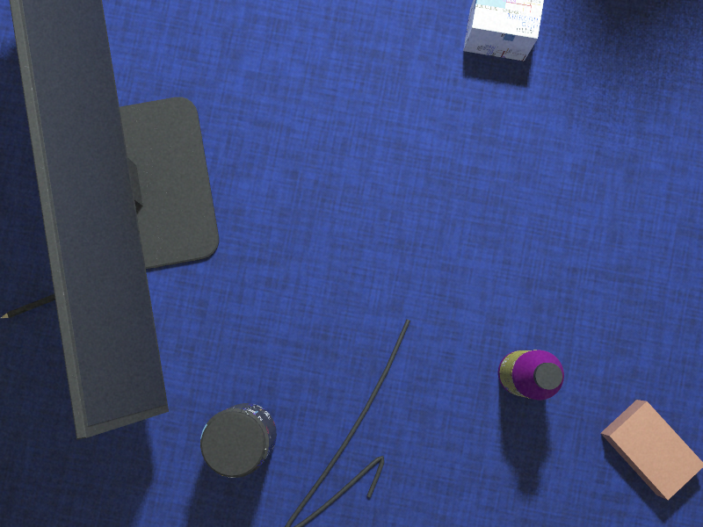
Say whether the jar @ (238, 440) is located less than 0.8 metres from the camera that shot this. Answer yes or no.
no
Has the block @ (653, 449) got more than 0.7 metres of space between it and the camera? Answer yes or no.
yes
In this picture, how far from the camera is pixel (533, 25)? I need it in metres.
roughly 1.21 metres
is the bottle @ (531, 374) closer than 0.6 metres to the camera
Answer yes or no.
no
I need the actual distance from pixel (221, 451) to the jar @ (238, 440), not the on-screen one. I need it in metres.
roughly 0.02 metres
Is pixel (592, 4) at less than 3 metres from the camera? Answer yes or no.
yes
For this image, determine the depth of pixel (494, 32). I need it in metres.
roughly 1.22 metres
From this vantage point, how far off is pixel (300, 526)? I need it in metres.
roughly 1.24 metres
